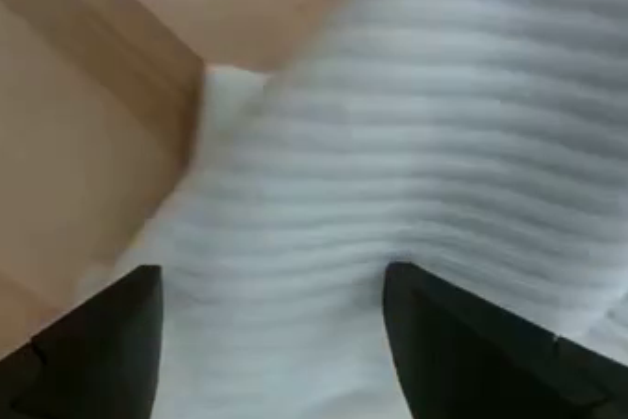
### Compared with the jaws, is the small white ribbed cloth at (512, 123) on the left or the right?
right

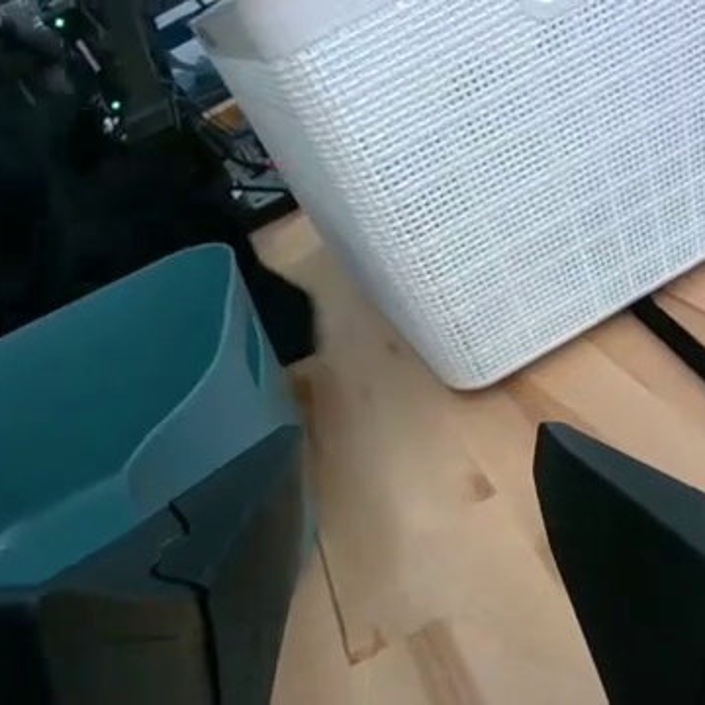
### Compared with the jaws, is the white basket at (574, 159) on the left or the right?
right

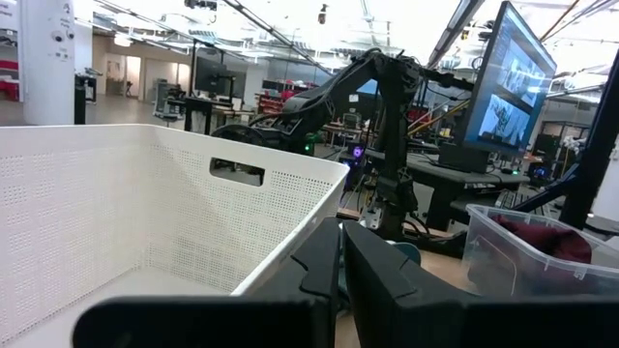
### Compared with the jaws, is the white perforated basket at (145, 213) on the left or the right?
left

